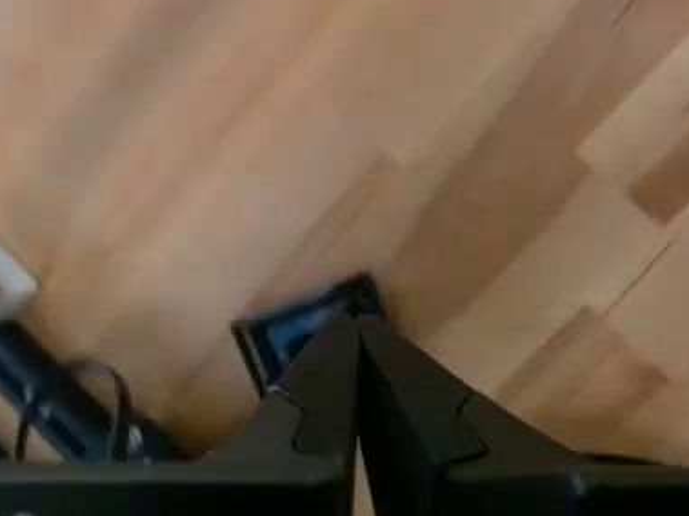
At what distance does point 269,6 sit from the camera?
0.238 meters

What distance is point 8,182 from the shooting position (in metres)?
0.261

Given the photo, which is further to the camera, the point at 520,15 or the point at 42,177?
the point at 42,177

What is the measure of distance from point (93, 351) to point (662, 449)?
9.57 inches

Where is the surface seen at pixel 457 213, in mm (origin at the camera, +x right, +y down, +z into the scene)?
(44, -18, 238)

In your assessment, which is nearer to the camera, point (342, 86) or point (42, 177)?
point (342, 86)

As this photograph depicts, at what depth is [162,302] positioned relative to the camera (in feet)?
0.845

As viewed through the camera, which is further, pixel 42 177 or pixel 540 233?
pixel 42 177

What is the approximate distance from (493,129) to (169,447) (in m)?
0.188

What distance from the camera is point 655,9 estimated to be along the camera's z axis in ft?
0.725

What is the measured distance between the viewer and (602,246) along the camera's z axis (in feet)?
0.764

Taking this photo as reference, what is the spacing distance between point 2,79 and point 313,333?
18.3cm

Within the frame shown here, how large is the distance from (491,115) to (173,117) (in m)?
0.132

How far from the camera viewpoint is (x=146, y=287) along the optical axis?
10.15 inches

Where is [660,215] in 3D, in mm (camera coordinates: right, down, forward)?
(119, -16, 229)

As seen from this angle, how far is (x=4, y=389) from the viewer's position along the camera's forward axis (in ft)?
0.825

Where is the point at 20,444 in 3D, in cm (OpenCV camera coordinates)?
(-14.1, 8.1, 24.8)

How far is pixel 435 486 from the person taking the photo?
63mm

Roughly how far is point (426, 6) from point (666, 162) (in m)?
0.109

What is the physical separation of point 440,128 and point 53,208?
0.573 ft

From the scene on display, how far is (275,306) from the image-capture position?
0.251 m
